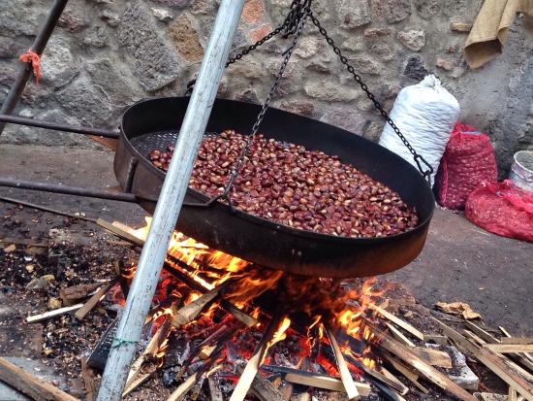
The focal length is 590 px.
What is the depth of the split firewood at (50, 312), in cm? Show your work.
Endpoints: (25, 321), (83, 305)
True span ~ 26.5 cm
Span in the image = sqrt((83 - 25)**2 + (321 - 305)**2) = 60 px
Distance = focal length * true span / span in the image = 590 * 26.5 / 60 = 260.6 cm
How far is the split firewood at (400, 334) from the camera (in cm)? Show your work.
Endpoints: (384, 321), (414, 347)
True span ~ 20.2 cm
Span in the image = sqrt((414 - 384)**2 + (347 - 321)**2) = 40 px
Distance = focal length * true span / span in the image = 590 * 20.2 / 40 = 297.9 cm
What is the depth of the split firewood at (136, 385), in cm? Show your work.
Endpoints: (122, 395), (154, 370)
True span ~ 16.3 cm
Span in the image = sqrt((154 - 122)**2 + (395 - 370)**2) = 41 px
Distance = focal length * true span / span in the image = 590 * 16.3 / 41 = 234.6 cm
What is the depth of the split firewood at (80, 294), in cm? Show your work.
Endpoints: (59, 298), (101, 285)
True span ~ 20.6 cm
Span in the image = sqrt((101 - 59)**2 + (298 - 285)**2) = 44 px
Distance = focal length * true span / span in the image = 590 * 20.6 / 44 = 276.2 cm
